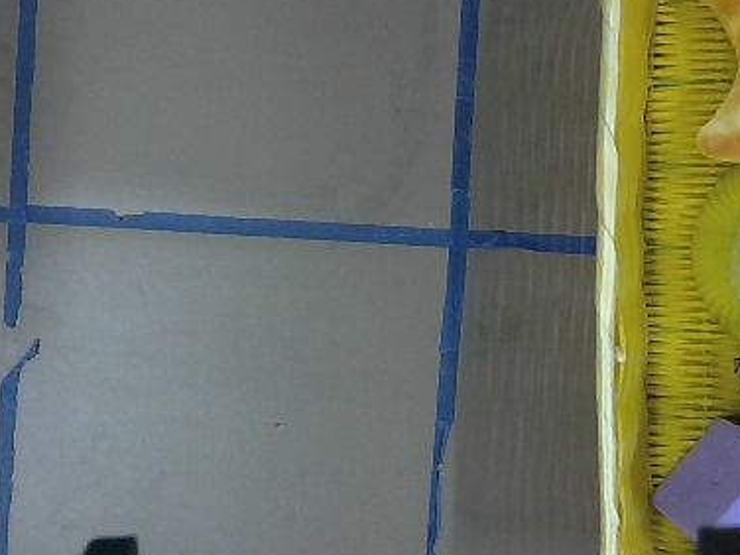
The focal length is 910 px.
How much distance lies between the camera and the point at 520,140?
490 millimetres

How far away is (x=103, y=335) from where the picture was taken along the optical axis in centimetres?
50.2

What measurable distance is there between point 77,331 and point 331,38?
213mm

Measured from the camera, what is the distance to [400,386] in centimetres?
50.2

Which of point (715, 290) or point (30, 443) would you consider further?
point (30, 443)

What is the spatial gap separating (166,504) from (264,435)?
67 mm

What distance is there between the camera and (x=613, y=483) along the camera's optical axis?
0.430 m

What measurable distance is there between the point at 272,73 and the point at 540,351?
208 mm

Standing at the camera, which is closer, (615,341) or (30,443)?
(615,341)

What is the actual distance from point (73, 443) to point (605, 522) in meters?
0.284

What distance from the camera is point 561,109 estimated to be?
488 millimetres

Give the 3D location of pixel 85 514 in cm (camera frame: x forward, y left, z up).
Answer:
(51.2, 15.8, -13.2)

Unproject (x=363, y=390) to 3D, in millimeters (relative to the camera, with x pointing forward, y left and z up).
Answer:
(503, 4, -61)

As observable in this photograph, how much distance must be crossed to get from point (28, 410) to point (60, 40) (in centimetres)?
20.5

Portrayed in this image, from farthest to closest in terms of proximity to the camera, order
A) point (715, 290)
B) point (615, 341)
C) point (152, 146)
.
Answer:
1. point (152, 146)
2. point (715, 290)
3. point (615, 341)

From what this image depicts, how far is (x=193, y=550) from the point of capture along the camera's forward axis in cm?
51.2

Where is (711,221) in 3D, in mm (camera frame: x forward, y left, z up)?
(467, -173, 29)

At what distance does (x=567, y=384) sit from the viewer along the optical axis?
0.501m

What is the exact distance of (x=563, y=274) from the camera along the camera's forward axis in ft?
1.628

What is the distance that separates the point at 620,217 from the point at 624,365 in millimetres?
71

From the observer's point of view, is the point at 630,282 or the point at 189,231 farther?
the point at 189,231

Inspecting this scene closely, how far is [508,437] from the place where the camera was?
0.504 m

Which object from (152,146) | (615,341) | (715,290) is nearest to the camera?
(615,341)
